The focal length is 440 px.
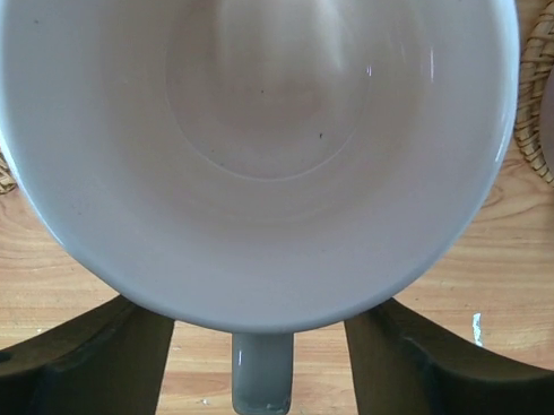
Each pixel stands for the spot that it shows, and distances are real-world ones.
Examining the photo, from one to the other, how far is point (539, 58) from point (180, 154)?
0.425 ft

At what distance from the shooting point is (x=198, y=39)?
13.1 cm

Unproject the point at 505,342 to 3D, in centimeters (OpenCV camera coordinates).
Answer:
(10.6, 6.2, 19.9)

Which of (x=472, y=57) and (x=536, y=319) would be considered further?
(x=536, y=319)

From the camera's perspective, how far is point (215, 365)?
0.674ft

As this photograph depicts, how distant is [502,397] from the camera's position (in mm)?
45

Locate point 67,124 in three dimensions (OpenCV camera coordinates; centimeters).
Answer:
(-4.0, -1.6, 8.4)

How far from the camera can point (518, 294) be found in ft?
0.628

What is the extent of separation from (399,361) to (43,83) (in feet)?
0.272

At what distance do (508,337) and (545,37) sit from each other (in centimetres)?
12.8

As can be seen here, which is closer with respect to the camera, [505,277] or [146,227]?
[146,227]

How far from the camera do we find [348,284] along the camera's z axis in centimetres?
8.4

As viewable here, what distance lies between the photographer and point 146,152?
105 millimetres

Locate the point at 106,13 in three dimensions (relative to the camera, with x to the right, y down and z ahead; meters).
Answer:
(-0.035, -0.040, 0.090)

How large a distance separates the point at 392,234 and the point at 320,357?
0.134 meters

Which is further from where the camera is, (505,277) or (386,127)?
(505,277)

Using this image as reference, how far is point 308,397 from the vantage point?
8.28 inches

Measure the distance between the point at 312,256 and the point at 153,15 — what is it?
7.1cm

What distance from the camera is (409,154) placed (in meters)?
0.092

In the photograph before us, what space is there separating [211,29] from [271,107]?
29mm

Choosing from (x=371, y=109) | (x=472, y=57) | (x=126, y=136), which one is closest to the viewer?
(x=472, y=57)

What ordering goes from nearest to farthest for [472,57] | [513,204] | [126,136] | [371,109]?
1. [472,57]
2. [126,136]
3. [371,109]
4. [513,204]

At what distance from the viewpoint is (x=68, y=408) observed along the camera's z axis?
2.84 inches
